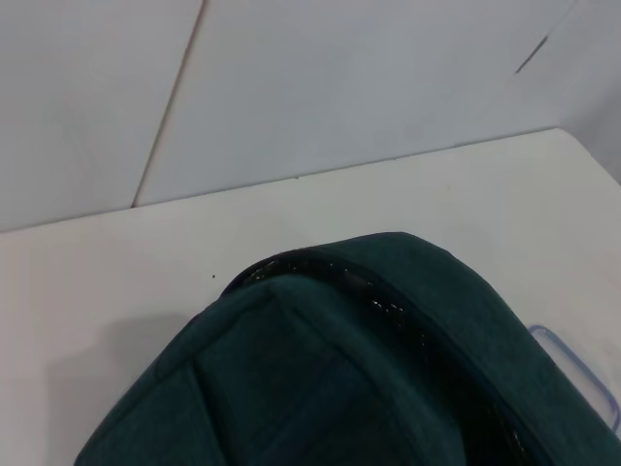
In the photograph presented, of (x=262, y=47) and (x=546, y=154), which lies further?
(x=546, y=154)

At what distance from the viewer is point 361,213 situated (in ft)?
1.724

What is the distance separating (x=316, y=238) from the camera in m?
0.480

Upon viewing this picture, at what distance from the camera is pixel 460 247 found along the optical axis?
1.837 ft

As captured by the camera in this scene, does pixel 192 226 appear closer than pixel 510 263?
Yes

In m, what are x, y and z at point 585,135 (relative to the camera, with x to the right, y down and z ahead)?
(0.434, -0.155, 0.923)

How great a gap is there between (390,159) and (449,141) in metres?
0.088

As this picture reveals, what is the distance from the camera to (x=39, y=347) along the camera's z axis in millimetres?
327

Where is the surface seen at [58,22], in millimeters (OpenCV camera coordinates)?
(-109, -95, 266)

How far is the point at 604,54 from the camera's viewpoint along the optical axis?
0.670 meters

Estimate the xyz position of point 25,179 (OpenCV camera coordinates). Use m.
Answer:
(-0.157, -0.032, 0.336)

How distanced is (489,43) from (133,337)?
0.368m

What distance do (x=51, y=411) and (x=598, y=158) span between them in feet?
3.526

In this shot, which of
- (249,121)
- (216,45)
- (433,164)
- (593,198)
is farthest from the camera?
(593,198)

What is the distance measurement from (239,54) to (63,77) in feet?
0.327

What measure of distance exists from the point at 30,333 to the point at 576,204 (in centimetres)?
61.9

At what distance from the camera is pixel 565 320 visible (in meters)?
0.561

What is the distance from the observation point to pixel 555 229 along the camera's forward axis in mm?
657

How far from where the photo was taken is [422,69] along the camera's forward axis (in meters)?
0.473

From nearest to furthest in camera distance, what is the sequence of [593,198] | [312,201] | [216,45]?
[216,45]
[312,201]
[593,198]

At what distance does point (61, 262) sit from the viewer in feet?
1.197

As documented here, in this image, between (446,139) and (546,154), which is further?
(546,154)

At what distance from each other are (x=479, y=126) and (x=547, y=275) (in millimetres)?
176
